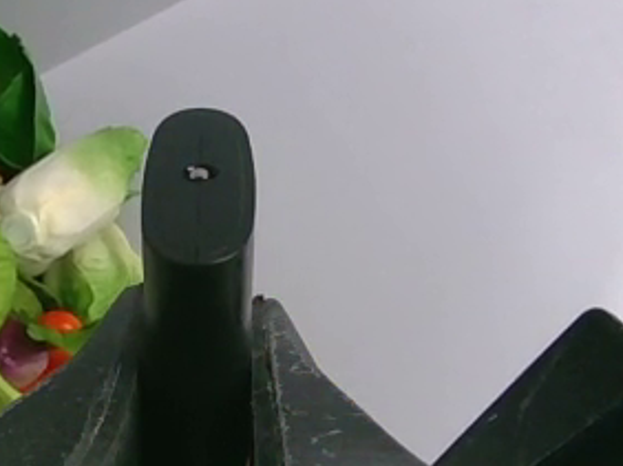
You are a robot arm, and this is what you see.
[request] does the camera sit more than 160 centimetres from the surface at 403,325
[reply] no
